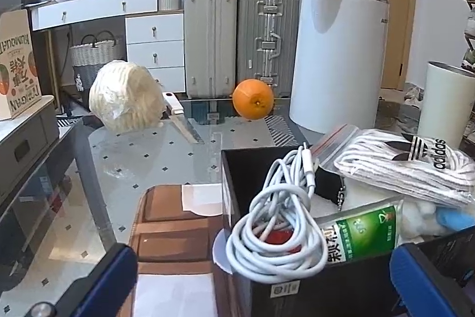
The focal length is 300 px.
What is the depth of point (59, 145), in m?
0.372
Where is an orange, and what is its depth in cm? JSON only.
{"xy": [253, 99], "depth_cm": 44.1}
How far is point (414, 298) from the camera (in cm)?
8.8
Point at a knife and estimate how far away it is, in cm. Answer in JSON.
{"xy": [182, 120], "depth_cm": 45.6}
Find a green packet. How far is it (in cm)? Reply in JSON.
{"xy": [365, 232], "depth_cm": 16.2}
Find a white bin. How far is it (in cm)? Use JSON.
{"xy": [341, 56], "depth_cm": 39.6}
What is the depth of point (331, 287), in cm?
13.3
